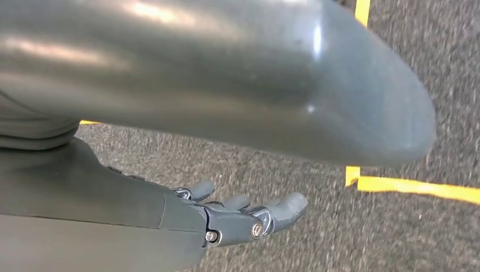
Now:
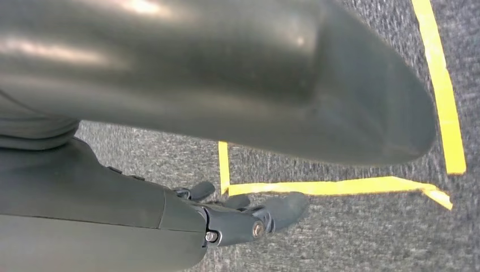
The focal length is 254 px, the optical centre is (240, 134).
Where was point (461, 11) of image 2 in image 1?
out of view
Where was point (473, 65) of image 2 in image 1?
out of view
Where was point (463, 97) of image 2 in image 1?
out of view
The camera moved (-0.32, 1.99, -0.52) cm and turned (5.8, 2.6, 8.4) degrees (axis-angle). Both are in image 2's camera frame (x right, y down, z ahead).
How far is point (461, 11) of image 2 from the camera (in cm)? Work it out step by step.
Same point in image 1: out of view, so can't triangulate
Depth by eye ≈ 44.9 cm
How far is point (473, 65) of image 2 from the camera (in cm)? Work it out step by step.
Same point in image 1: out of view, so can't triangulate
Depth by eye ≈ 43.3 cm
